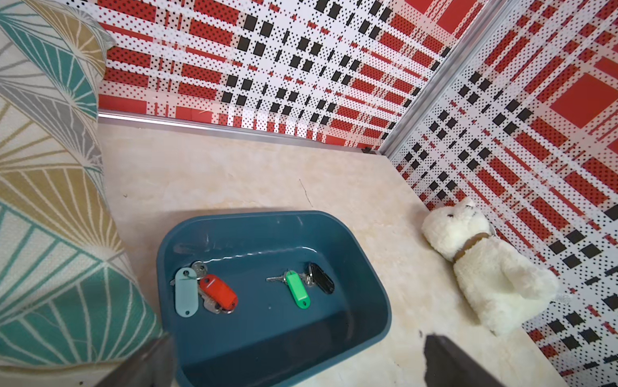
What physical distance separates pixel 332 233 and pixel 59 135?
1.019ft

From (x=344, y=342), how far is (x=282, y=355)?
88 mm

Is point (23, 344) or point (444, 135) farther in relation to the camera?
point (444, 135)

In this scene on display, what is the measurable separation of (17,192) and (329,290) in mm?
327

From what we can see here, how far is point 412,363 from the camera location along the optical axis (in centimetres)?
36.8

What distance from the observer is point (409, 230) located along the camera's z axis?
0.595 metres

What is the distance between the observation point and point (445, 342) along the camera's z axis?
0.089 meters

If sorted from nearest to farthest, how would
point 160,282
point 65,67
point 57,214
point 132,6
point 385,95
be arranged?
point 57,214 < point 160,282 < point 65,67 < point 132,6 < point 385,95

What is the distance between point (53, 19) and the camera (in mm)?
276

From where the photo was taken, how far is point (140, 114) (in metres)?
0.469

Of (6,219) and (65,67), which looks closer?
(6,219)

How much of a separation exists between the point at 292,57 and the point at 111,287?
1.596 ft

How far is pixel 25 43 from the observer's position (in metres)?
0.224

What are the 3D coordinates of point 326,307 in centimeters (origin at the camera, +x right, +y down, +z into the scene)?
(2.3, 14.2, 35.8)

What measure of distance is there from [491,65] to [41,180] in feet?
2.679

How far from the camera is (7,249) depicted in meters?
0.134

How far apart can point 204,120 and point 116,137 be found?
0.591 feet

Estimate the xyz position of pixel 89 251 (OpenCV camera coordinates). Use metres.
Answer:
(-0.140, 0.035, 0.165)

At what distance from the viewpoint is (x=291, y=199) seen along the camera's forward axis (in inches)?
18.76

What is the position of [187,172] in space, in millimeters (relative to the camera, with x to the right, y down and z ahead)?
(-184, -30, 400)

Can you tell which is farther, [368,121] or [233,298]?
[368,121]

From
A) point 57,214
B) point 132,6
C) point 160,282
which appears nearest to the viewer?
point 57,214

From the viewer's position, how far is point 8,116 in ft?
0.549
